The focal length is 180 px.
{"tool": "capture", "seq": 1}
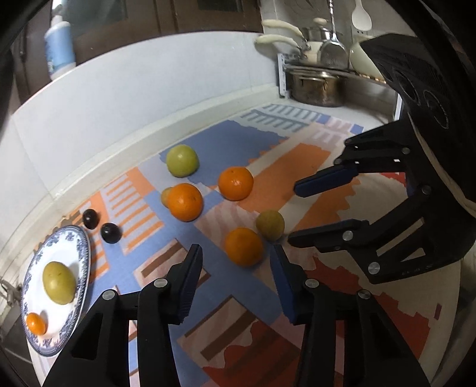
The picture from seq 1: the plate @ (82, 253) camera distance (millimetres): 165
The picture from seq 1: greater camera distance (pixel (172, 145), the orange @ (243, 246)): pixel (172, 145)
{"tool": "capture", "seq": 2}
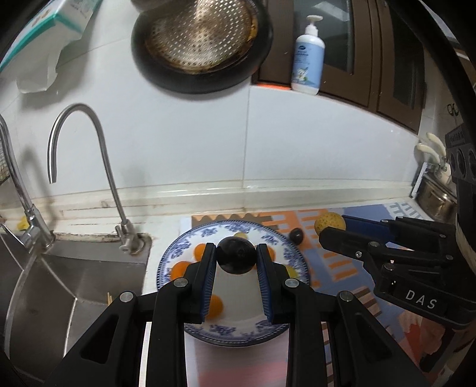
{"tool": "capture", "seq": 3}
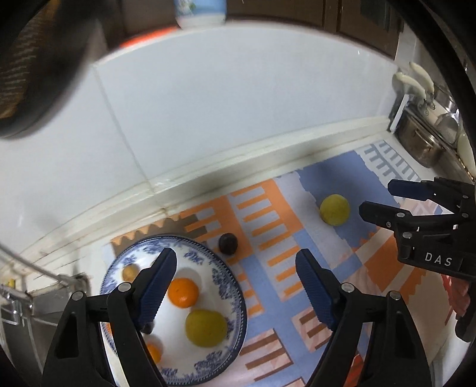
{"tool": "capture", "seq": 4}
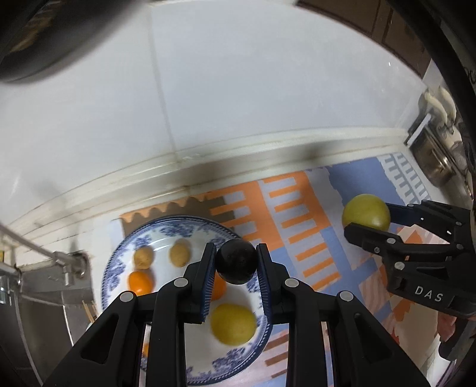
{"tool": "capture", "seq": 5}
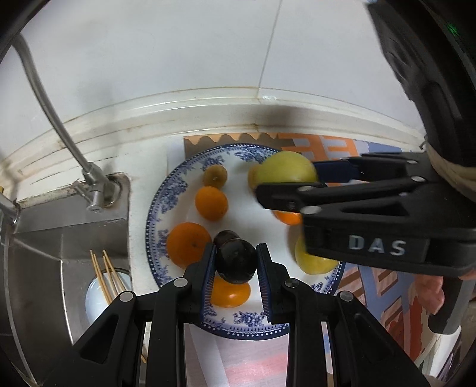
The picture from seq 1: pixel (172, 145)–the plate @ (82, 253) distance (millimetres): 265
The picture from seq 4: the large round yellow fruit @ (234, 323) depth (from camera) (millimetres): 145
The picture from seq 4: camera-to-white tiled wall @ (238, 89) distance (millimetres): 174
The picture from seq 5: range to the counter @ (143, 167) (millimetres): 209
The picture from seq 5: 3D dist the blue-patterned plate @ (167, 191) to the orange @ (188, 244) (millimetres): 72
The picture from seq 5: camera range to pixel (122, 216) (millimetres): 193
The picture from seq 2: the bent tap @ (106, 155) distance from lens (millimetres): 195
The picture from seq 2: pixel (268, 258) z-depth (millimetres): 100
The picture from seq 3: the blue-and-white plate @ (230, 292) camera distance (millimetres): 206
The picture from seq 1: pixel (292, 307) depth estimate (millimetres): 66
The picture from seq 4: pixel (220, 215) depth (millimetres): 248
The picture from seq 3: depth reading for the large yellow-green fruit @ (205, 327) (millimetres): 155
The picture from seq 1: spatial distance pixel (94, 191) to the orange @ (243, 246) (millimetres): 325
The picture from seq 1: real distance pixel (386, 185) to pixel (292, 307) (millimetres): 245
